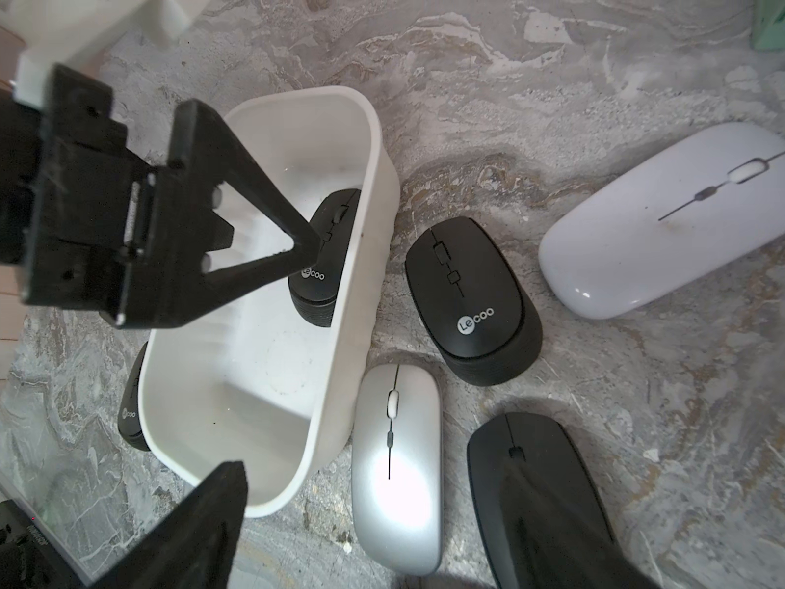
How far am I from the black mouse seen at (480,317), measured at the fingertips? 10.7 centimetres
